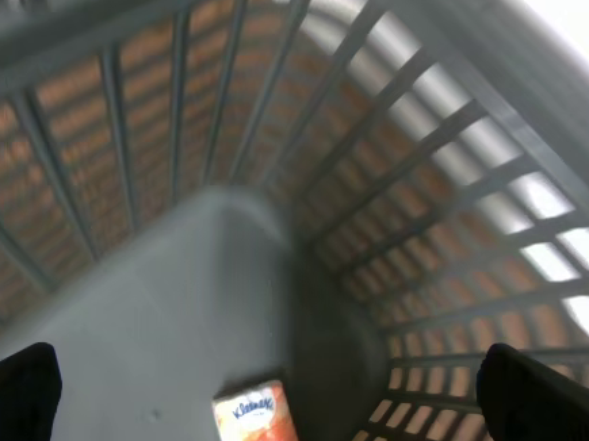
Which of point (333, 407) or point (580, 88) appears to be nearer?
point (580, 88)

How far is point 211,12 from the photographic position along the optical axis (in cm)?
19.6

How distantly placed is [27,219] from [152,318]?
0.489 feet

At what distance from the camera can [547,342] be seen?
0.254 metres

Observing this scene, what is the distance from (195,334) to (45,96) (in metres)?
0.231

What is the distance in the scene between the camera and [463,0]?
203mm

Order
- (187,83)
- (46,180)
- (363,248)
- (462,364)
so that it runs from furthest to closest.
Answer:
(363,248) → (462,364) → (187,83) → (46,180)

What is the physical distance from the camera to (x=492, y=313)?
0.929 ft

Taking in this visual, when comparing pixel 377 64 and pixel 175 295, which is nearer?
pixel 377 64

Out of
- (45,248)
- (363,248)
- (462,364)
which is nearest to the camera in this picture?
(45,248)

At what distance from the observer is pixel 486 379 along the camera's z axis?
0.315 feet

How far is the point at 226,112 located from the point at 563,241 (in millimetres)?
204

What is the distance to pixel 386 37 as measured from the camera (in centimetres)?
22.2

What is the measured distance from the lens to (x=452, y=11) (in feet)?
0.667

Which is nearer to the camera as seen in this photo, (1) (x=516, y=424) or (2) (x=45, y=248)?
(1) (x=516, y=424)

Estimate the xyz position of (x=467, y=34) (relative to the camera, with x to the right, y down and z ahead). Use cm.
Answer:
(7.9, -8.5, 20.4)

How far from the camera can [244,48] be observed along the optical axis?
0.238 metres

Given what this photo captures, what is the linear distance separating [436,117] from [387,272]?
0.142 m

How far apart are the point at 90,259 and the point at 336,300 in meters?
0.204

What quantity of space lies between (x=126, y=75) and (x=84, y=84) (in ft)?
0.067

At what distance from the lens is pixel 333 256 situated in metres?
0.373

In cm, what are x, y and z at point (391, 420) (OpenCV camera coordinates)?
(7.1, 14.8, 33.1)

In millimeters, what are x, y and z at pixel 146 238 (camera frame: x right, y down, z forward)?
(-120, 15, 350)
